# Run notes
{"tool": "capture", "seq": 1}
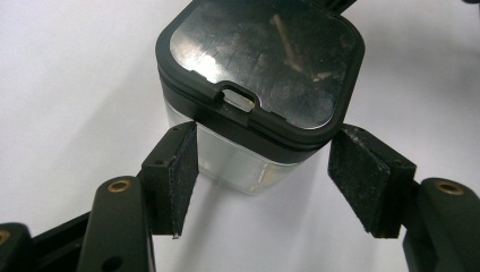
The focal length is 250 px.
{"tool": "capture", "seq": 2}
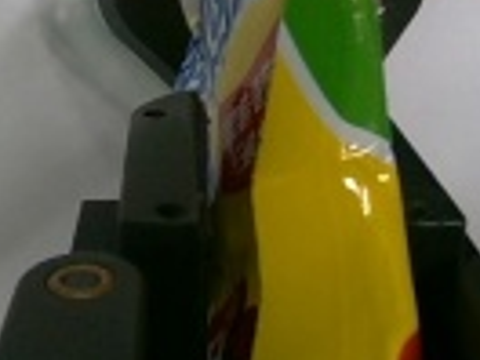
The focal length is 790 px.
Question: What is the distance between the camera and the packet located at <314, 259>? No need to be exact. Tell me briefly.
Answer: 74 mm.

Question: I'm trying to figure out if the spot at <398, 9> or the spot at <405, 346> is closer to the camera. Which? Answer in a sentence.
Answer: The spot at <405, 346> sits closer.

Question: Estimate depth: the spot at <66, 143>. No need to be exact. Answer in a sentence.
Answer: The depth is 258 mm.

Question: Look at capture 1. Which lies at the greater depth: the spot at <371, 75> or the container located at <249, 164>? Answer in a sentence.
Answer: The spot at <371, 75> is deeper.

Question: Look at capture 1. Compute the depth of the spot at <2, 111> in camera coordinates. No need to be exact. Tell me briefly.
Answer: Roughly 158 mm from the viewpoint.

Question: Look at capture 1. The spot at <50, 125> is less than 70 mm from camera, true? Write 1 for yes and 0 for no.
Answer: 0

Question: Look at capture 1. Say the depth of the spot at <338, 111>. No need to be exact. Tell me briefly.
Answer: 94 mm or so.

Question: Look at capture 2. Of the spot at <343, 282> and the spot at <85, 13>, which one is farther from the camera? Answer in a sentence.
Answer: My answer is the spot at <85, 13>.

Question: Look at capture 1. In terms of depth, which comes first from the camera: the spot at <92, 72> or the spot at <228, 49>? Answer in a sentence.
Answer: The spot at <228, 49> is nearer the lens.

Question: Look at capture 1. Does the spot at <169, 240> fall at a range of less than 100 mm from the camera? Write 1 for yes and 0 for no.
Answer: 0

